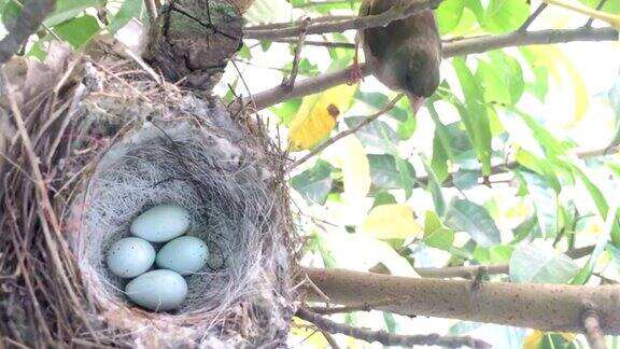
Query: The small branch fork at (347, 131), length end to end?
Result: 50 mm
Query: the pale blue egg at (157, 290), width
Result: 14 mm
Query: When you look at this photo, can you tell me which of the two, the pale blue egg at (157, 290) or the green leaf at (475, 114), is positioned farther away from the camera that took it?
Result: the green leaf
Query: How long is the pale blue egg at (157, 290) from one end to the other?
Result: 22 mm
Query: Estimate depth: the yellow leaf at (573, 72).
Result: 576 mm
